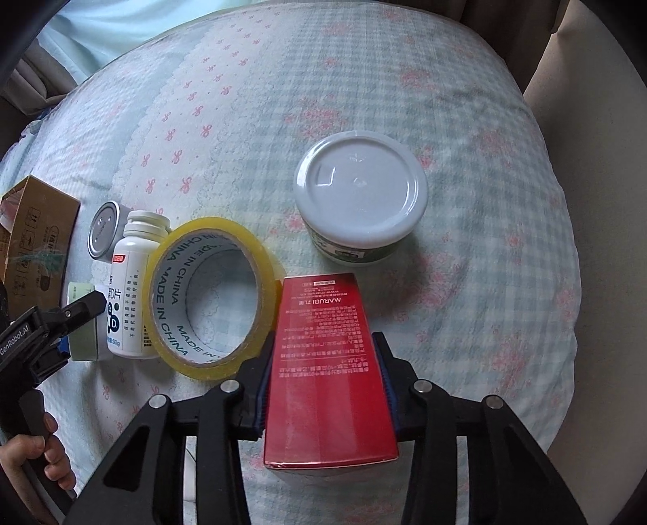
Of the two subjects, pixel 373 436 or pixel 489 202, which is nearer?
pixel 373 436

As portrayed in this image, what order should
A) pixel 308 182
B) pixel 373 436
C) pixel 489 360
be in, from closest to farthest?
pixel 373 436 < pixel 308 182 < pixel 489 360

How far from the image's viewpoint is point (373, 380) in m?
0.082

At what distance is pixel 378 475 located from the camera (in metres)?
0.129

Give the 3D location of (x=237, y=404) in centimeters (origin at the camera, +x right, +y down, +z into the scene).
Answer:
(-2.9, 4.2, 7.2)

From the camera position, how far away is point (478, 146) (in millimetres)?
164

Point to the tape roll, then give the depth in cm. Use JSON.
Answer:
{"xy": [210, 290], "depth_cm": 16.2}

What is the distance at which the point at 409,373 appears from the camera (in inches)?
3.36

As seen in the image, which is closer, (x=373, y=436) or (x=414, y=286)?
(x=373, y=436)

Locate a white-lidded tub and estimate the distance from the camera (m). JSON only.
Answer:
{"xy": [360, 202], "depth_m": 0.112}

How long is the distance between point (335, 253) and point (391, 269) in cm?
4.3

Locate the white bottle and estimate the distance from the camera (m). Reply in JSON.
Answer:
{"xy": [130, 286], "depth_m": 0.126}

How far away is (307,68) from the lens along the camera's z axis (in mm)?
189

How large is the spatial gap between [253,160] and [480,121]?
0.215 m

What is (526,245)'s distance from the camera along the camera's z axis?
0.488 ft

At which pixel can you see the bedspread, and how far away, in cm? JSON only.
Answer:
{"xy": [485, 202], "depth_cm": 15.5}

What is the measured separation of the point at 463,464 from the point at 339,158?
0.226 m

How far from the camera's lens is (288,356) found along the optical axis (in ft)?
0.307

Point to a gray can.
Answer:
[105, 234]

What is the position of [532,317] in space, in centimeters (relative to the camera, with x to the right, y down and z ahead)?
(16.1, 3.1, 13.9)

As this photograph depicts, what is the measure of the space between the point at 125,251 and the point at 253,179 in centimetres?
10.9

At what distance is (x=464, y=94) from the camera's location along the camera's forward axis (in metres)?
0.175

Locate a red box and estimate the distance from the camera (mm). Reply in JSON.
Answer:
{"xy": [330, 371], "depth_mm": 87}
